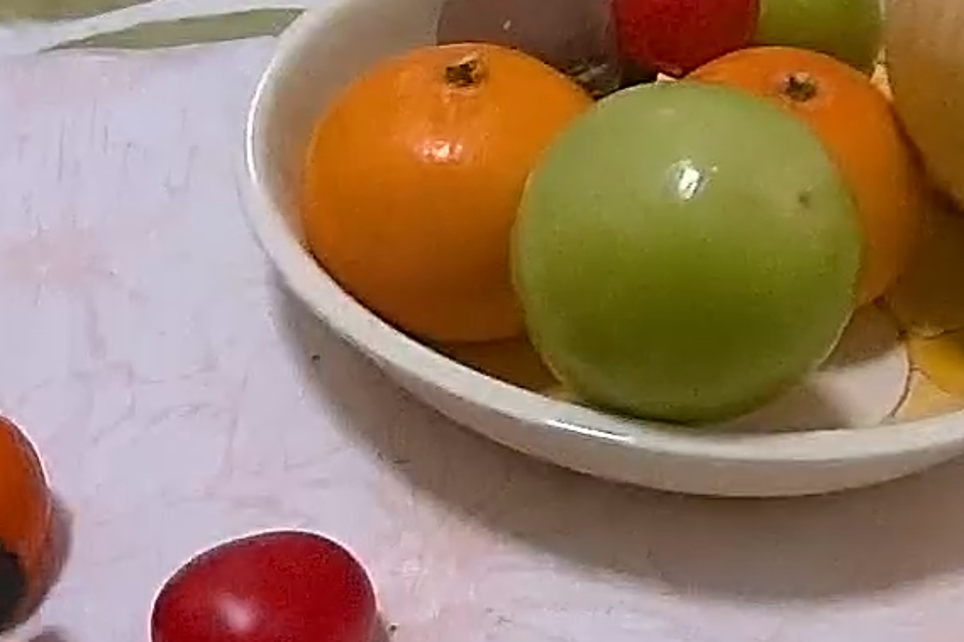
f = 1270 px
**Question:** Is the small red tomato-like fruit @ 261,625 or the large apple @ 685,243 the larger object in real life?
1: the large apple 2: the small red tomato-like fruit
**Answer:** 1

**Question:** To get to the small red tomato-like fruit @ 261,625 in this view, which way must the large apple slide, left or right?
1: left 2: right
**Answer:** 1

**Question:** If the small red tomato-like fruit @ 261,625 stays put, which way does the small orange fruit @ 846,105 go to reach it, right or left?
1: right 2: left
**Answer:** 2

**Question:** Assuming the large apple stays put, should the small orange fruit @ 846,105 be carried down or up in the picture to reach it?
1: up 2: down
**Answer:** 2

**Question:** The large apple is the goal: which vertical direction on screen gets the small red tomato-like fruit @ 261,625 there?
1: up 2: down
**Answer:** 1

